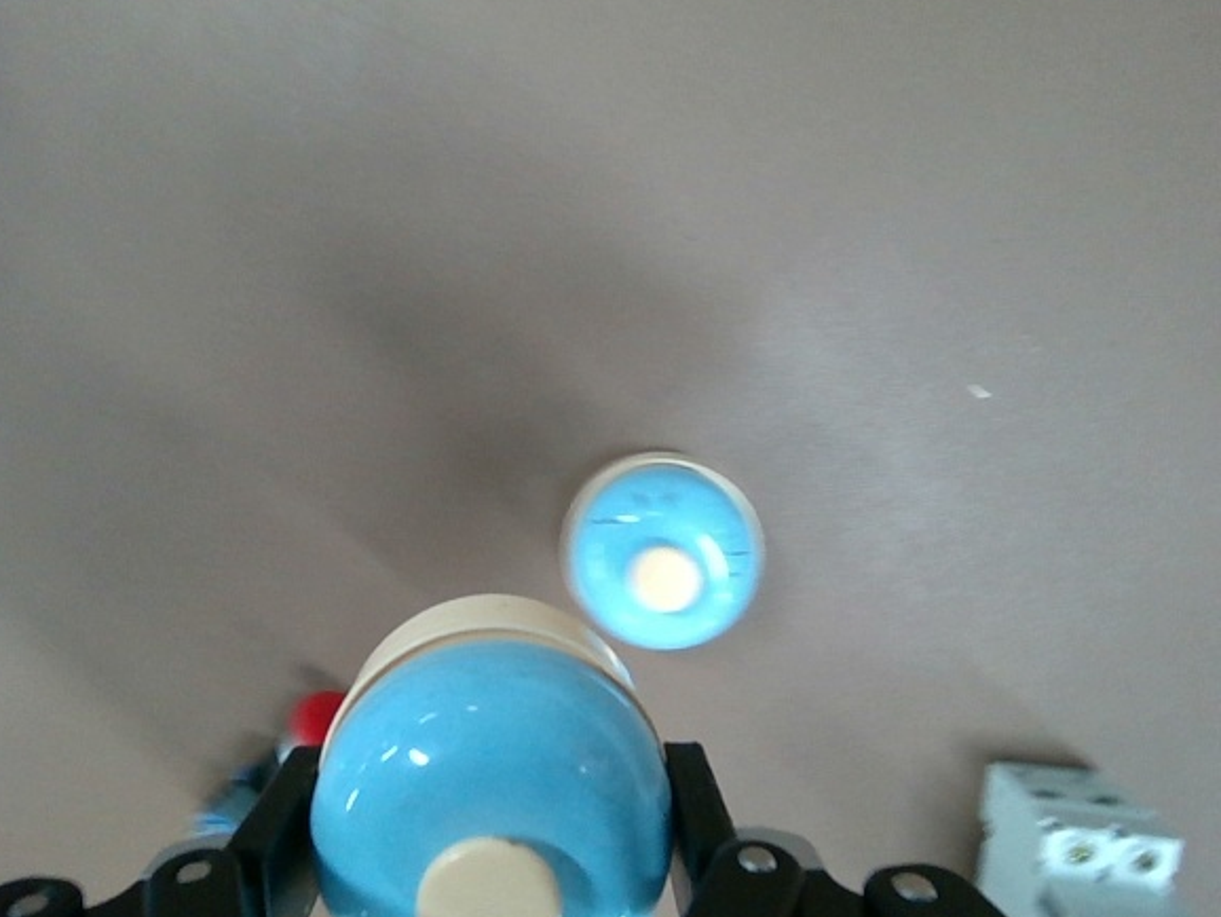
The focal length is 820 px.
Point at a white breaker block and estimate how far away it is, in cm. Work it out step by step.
Location: (1095, 867)
Opposite edges: (977, 871), (1177, 871)
Span in the image = 1177 - 977 = 200 px
Actual span ~ 5.9 cm
Depth = focal length * actual span / span in the image = 820 * 5.9 / 200 = 24.2 cm
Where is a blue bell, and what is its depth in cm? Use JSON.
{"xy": [493, 816], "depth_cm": 11.4}
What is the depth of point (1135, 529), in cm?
25.9
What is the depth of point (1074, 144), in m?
0.244
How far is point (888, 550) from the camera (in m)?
0.271
